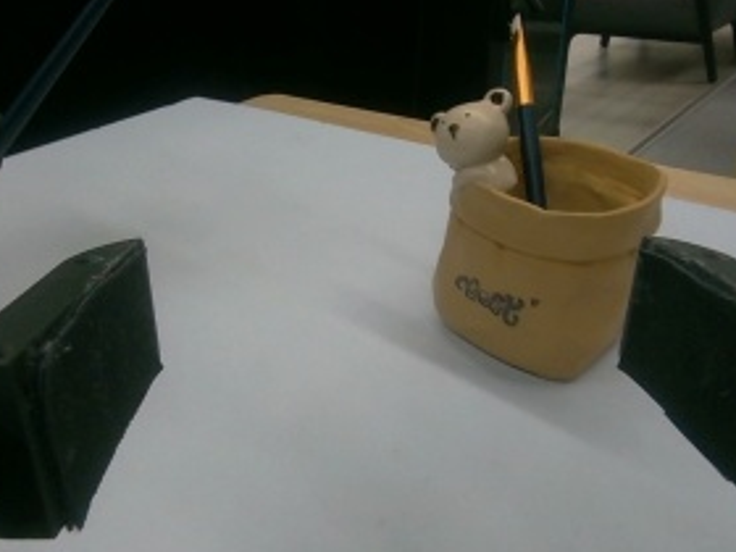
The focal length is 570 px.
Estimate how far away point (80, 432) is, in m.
0.075
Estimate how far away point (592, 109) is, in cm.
266.0
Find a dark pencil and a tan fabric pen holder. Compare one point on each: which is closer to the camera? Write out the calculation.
Dark pencil: at (537, 164), depth ≈ 23.9 cm
Tan fabric pen holder: at (537, 264), depth ≈ 20.7 cm
Compare the depths: 20.7 < 23.9
Closer: tan fabric pen holder
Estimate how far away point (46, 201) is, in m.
0.430
